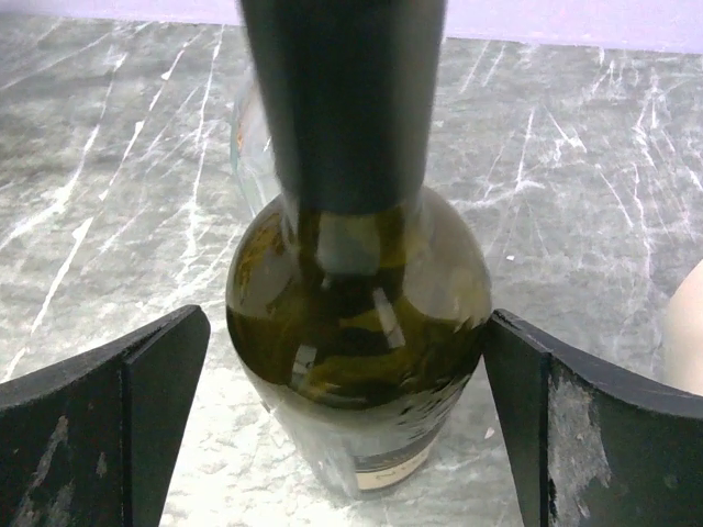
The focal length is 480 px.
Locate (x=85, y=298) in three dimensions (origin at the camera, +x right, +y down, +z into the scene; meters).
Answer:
(-0.194, 0.025, 0.350)

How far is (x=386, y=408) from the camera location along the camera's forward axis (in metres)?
0.12

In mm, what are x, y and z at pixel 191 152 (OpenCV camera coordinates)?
(-142, -99, 424)

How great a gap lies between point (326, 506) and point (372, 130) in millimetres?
258

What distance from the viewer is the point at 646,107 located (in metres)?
0.43

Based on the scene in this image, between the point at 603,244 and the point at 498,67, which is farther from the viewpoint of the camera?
the point at 498,67

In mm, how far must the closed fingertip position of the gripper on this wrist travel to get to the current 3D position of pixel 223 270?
228

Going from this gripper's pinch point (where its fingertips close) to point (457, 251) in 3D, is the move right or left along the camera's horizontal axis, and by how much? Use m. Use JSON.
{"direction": "right", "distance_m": 0.029}

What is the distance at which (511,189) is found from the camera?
1.270ft

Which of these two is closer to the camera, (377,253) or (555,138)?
(377,253)

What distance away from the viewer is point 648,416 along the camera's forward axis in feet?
0.20

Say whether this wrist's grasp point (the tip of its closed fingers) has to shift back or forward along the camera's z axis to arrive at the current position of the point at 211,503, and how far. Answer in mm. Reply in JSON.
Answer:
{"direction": "forward", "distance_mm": 125}

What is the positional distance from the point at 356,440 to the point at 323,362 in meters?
0.04

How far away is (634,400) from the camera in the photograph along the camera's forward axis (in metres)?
0.07

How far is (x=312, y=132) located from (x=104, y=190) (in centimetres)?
39.5

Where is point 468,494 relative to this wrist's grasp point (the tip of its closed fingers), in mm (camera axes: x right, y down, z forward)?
(69, 114, 121)

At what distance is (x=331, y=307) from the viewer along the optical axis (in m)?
0.10

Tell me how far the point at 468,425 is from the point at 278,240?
0.746 ft

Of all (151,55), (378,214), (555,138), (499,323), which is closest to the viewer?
(378,214)

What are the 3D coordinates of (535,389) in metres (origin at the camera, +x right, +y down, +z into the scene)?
(0.040, 0.027, 0.102)

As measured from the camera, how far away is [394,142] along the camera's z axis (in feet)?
0.23

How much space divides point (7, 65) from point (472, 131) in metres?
0.48

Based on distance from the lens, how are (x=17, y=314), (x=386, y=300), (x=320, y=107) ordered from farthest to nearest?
(x=17, y=314), (x=386, y=300), (x=320, y=107)

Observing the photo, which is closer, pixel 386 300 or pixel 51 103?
pixel 386 300

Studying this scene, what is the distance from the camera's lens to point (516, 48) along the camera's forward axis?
0.48m

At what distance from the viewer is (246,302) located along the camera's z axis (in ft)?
0.39

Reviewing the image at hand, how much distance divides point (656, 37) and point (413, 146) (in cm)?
53.3
